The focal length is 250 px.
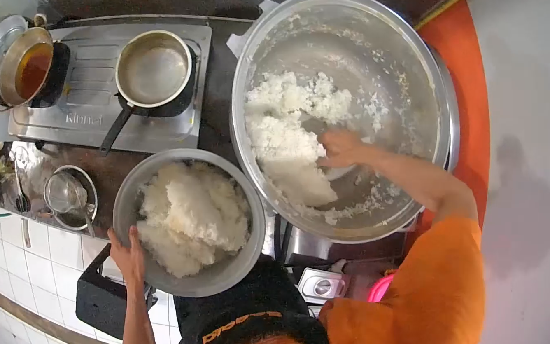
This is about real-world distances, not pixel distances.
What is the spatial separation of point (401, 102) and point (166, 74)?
62.1cm

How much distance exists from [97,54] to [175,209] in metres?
0.52

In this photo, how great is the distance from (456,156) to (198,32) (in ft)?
2.47

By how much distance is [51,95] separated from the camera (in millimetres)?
524

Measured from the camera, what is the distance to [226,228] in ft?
2.02

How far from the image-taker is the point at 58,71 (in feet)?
1.71

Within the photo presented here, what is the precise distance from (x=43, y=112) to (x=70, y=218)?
0.35m

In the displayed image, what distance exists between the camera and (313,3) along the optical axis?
401 mm

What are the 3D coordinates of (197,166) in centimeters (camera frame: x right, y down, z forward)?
(-21.2, -1.3, 67.0)

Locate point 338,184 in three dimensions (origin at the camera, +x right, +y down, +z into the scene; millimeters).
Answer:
(171, 34, 664)

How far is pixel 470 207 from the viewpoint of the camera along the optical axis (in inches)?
12.44

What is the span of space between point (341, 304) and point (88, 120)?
0.74m

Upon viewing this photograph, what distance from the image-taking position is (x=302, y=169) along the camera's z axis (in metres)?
0.47

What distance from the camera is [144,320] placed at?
16.94 inches

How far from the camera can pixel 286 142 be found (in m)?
0.46

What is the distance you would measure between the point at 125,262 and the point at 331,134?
0.54 metres

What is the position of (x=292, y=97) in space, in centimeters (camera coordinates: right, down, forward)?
(4.2, -17.1, 57.3)

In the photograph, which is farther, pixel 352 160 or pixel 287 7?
pixel 352 160

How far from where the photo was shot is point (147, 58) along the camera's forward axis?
54.9 centimetres
